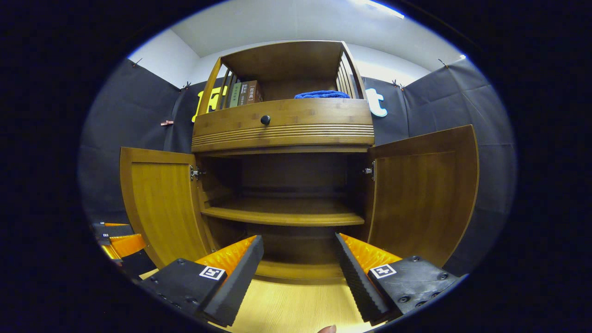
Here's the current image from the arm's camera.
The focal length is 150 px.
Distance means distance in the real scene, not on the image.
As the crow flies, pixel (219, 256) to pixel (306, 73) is 91 centimeters.
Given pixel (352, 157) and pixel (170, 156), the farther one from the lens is pixel (352, 157).
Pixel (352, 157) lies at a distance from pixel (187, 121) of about 111 centimeters.
